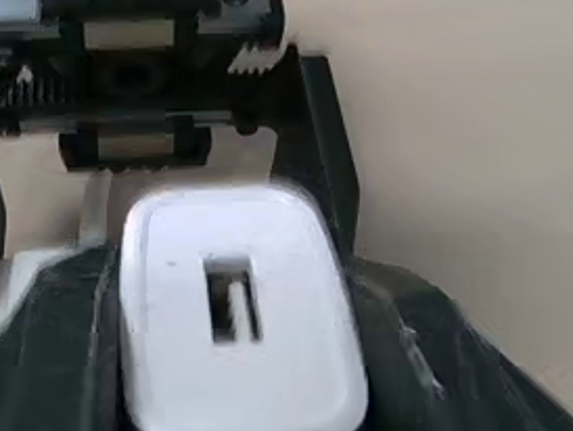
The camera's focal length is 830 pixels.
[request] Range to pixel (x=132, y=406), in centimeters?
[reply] 6.9 centimeters
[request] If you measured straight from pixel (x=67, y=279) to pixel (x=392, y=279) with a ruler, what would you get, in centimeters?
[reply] 3.3 centimeters
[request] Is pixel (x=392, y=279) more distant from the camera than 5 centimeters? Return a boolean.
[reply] true
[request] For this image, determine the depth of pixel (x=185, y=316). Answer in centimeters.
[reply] 7.7 centimeters
